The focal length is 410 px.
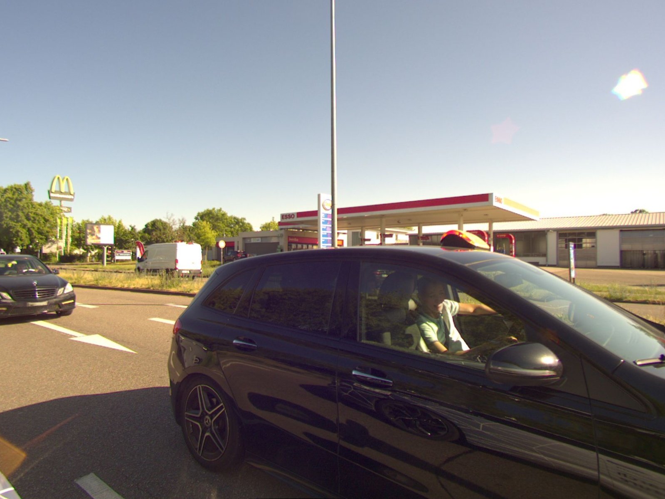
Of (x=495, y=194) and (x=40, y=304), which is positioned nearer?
(x=40, y=304)

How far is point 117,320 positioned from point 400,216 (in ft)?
115

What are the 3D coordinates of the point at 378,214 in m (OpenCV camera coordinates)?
(4.33, -3.23, 39.39)

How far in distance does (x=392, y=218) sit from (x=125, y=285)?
29.8 metres

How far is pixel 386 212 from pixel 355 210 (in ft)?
11.6

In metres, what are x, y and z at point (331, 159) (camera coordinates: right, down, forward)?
(-0.04, -2.40, 11.37)

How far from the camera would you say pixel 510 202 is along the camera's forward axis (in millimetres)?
36945

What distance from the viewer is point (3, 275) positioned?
9.16 metres

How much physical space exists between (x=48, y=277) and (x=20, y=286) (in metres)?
1.05

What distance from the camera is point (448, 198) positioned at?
35413mm

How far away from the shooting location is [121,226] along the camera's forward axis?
69.6 m

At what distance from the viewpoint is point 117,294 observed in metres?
15.1

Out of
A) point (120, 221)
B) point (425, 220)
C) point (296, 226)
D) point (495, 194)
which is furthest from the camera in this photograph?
point (120, 221)

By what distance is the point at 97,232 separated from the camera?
5329 centimetres

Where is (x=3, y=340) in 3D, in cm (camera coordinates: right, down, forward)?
(-571, 154, 679)

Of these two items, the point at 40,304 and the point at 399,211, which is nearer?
the point at 40,304

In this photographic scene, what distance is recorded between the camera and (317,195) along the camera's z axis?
108ft

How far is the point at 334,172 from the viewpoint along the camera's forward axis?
11.4 m

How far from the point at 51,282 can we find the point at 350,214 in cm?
3334

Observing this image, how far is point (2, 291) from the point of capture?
325 inches

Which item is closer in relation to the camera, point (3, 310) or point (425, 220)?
point (3, 310)

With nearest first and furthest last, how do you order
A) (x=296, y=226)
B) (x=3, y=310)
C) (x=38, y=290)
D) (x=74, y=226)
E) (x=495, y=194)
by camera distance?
1. (x=3, y=310)
2. (x=38, y=290)
3. (x=495, y=194)
4. (x=296, y=226)
5. (x=74, y=226)

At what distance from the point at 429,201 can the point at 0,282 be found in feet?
106
